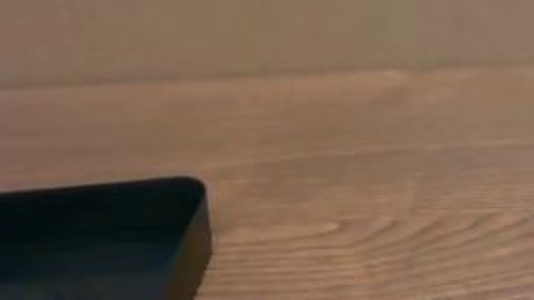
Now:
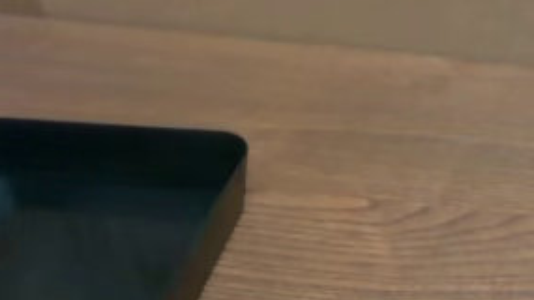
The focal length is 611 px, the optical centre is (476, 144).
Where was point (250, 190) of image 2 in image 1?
[216, 231]
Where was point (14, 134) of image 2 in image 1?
out of view
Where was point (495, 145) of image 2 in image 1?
[458, 148]
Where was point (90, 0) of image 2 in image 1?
[37, 65]
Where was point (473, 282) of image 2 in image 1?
[448, 288]
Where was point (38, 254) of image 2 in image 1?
out of view
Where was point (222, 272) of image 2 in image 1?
out of view
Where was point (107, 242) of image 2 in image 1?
out of view
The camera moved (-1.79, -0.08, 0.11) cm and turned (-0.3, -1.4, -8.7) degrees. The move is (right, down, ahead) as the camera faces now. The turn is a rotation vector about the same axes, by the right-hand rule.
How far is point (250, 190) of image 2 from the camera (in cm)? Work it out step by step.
In image 1: (216, 231)
Lens distortion: small
With the camera's turn undone = (216, 231) rotated by (0.3, 1.4, 8.7) degrees = (224, 188)
Parallax in x = 224 - 250 = -26 px
Pixels from centre = 224 - 476 = -252 px
Depth = (focal length * move right - pixels from centre * move ahead) / parallax = (611 * (-1.79) - (-252) * 0.11) / (-26) = (-1093.69 - (-27.72)) / (-26) = -1065.97 / (-26) = 41.0 cm
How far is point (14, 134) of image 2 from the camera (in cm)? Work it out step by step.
In image 1: out of view, so can't triangulate
Depth ~ 37.7 cm
